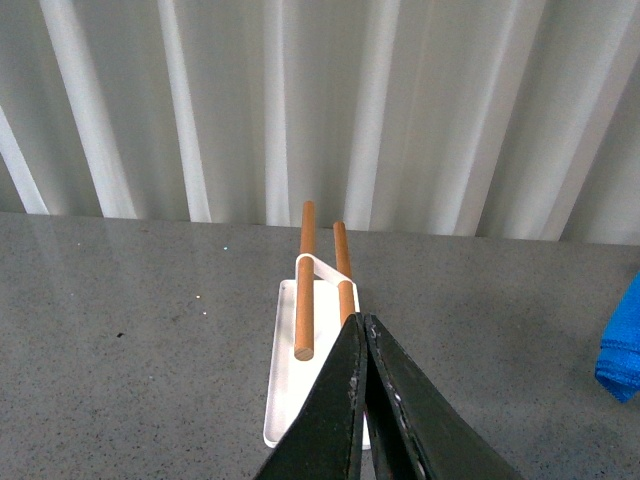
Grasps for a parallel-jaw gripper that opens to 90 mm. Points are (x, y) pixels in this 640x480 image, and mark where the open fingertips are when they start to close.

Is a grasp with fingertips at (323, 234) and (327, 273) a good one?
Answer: No

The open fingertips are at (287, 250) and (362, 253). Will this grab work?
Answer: Yes

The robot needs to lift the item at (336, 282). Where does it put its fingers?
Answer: [[292, 264], [358, 266]]

